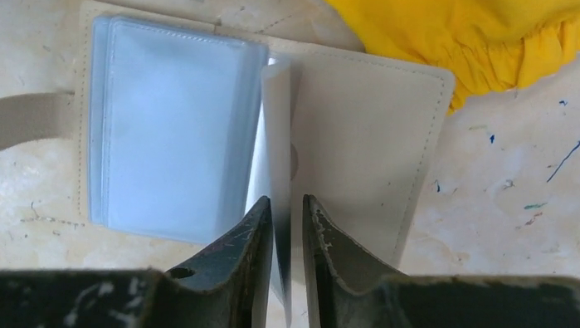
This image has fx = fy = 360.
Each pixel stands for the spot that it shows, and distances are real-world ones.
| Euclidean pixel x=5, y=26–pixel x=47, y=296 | 0.176 m |
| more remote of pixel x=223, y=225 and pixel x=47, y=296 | pixel x=223, y=225 |
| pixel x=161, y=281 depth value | 0.033 m |
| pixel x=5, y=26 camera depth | 0.156 m |
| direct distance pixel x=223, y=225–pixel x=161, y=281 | 0.139 m |
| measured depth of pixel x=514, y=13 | 0.115 m |
